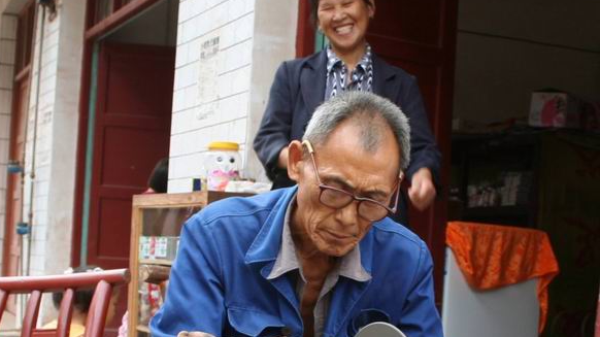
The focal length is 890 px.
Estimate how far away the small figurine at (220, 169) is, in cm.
421.9
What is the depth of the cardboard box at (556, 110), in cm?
667.6
